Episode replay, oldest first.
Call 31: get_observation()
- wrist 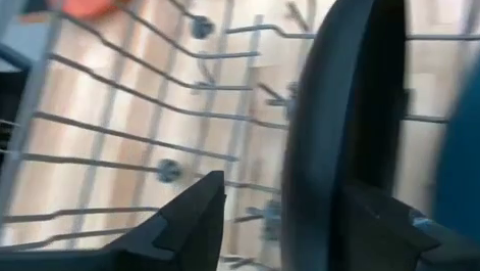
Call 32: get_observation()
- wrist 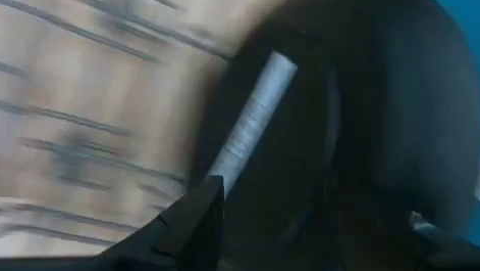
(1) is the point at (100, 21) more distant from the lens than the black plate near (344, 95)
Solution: yes
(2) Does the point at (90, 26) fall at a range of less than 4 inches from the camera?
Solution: no
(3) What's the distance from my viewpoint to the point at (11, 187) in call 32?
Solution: 9.2 inches
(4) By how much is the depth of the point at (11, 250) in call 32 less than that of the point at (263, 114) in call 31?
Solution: 4.1 inches
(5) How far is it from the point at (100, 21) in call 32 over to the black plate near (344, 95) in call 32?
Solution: 7.6 inches
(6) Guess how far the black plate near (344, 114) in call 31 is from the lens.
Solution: 3.7 inches
